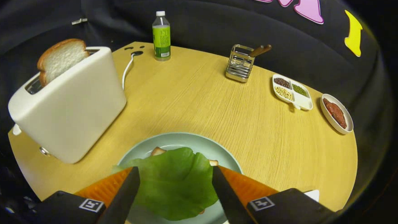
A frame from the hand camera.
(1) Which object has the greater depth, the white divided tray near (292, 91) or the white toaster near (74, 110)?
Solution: white divided tray
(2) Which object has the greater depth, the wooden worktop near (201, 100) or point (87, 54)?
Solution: wooden worktop near (201, 100)
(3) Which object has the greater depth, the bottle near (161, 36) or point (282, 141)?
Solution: bottle near (161, 36)
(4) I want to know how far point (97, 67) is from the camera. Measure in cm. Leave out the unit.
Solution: 19.2
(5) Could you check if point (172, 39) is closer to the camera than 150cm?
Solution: yep
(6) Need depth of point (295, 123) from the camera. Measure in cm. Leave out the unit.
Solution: 34.1
